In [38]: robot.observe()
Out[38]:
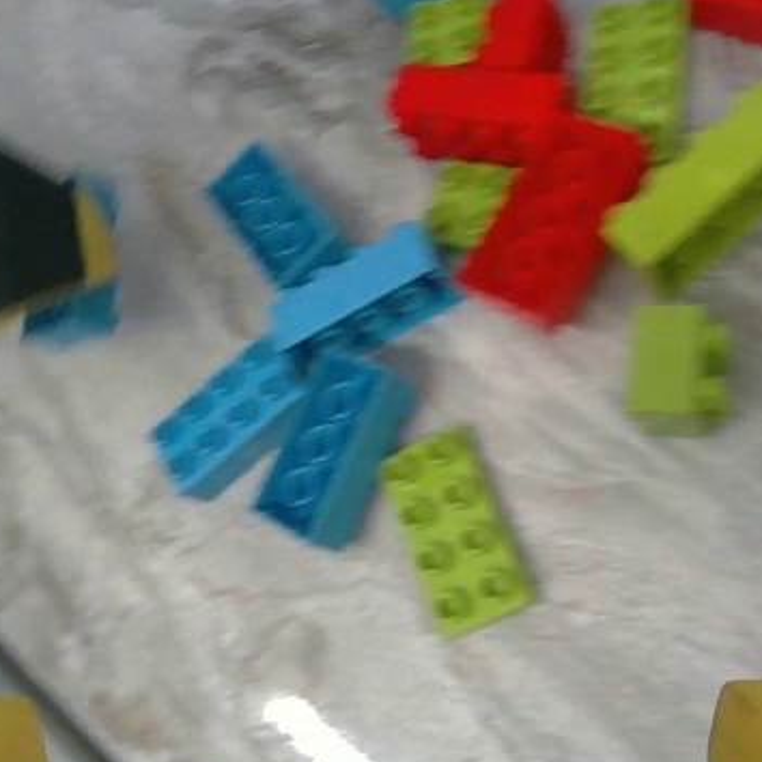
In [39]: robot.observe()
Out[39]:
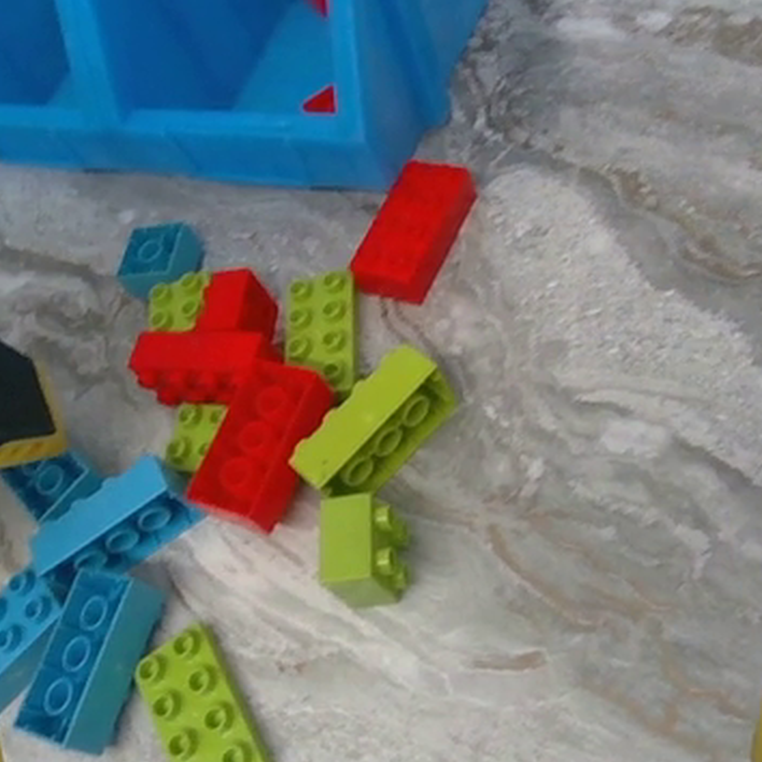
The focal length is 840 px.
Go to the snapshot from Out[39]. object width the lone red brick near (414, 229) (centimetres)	4
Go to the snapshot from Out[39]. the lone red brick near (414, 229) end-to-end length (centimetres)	7
